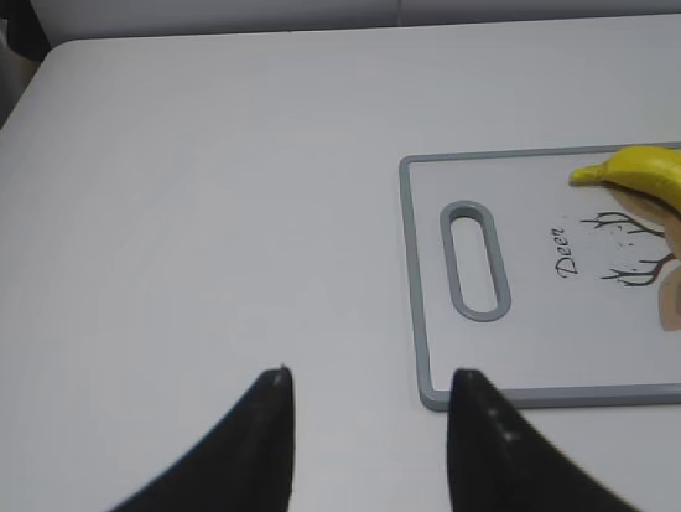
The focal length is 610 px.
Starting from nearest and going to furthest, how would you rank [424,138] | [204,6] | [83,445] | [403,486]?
1. [403,486]
2. [83,445]
3. [424,138]
4. [204,6]

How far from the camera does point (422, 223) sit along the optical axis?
46.1 cm

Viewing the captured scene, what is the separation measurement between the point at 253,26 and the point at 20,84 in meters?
0.27

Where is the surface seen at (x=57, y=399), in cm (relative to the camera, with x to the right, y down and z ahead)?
(-17.9, 9.1, 39.5)

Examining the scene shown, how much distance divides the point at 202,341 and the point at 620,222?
0.31 metres

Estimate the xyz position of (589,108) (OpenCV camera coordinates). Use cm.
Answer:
(22.2, -13.1, 53.8)

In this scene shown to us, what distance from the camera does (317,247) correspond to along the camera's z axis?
0.46 meters

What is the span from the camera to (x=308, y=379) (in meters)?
0.39

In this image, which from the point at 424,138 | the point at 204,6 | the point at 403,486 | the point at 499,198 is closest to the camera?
the point at 403,486

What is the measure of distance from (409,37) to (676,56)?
261 mm

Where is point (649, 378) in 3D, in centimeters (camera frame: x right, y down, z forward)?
(18.7, 7.4, 36.5)

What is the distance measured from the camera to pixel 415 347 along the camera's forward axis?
39.4cm

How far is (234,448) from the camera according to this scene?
87 millimetres

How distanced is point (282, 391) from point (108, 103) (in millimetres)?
572

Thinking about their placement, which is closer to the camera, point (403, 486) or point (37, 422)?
point (403, 486)

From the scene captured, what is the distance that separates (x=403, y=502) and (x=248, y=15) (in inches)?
21.27

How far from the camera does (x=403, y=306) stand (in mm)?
418

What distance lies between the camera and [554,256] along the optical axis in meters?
0.43

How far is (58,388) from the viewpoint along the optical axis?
0.40m

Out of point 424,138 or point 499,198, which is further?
point 424,138

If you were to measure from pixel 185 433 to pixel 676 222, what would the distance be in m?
0.37

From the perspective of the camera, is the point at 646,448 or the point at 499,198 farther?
the point at 499,198

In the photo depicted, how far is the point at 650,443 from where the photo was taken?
344 millimetres
